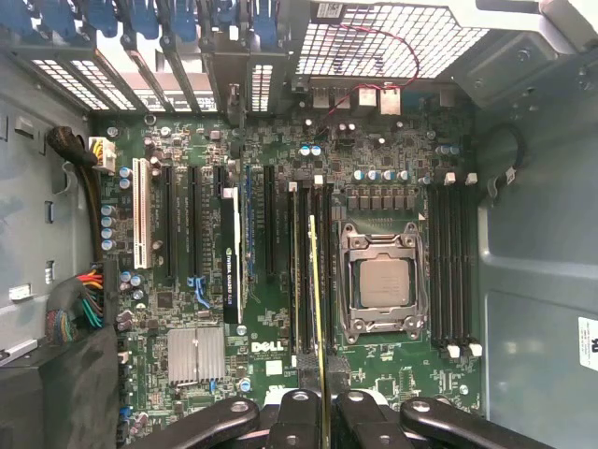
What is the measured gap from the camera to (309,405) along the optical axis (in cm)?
10.6

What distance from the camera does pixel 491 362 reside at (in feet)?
1.053

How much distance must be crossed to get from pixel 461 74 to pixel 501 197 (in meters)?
0.107

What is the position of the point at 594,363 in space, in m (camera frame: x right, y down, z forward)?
(0.180, 0.081, 0.221)

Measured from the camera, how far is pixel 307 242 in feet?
0.997

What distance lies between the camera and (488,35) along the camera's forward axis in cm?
22.6

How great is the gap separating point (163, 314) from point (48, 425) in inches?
4.71

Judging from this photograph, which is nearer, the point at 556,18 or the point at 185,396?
the point at 556,18

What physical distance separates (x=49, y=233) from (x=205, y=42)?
6.10 inches

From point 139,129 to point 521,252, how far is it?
12.55 inches

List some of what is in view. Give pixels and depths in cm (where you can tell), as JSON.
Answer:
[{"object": "ram", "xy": [317, 282]}, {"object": "processor socket", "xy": [382, 285], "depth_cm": 31.5}]

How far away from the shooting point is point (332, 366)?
14.8 centimetres

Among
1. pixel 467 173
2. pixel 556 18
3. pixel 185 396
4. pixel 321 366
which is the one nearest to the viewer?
pixel 321 366

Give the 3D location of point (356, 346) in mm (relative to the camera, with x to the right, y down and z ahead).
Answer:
(51, 101, 319)

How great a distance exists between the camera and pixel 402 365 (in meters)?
0.324

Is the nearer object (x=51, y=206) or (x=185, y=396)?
(x=51, y=206)

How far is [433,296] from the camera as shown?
1.067ft

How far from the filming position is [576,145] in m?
0.231
